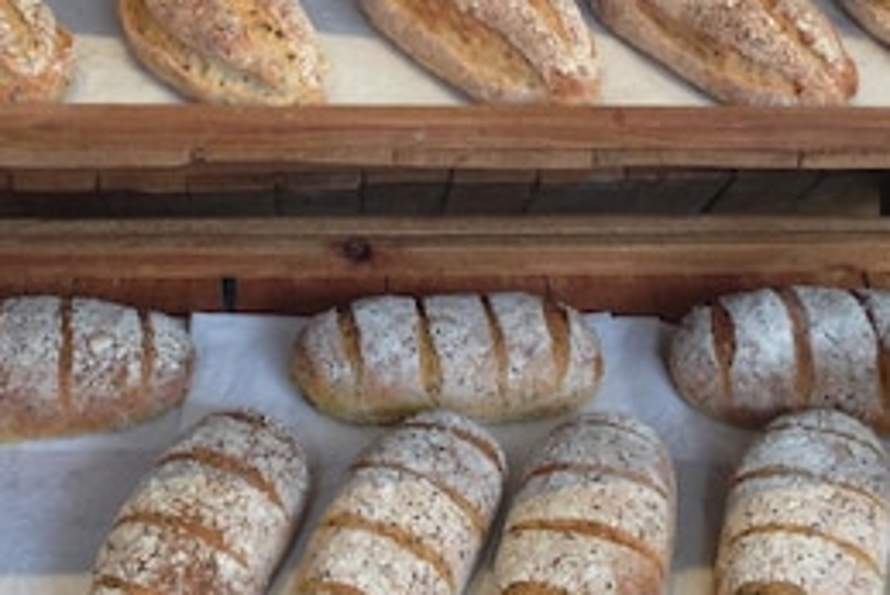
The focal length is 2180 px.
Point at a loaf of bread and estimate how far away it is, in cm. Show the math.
Location: (445, 359)
Endpoints: (293, 359), (599, 355)
Size in pixels = √((599 − 293)² + (359 − 355)²) = 306 px
Actual size ≈ 18.9 cm
Depth = focal length × actual size ÷ size in pixels = 2180 × 18.9 ÷ 306 = 134.6 cm
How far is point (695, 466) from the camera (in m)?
1.32
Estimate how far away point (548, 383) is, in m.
1.34
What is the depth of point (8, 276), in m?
1.44
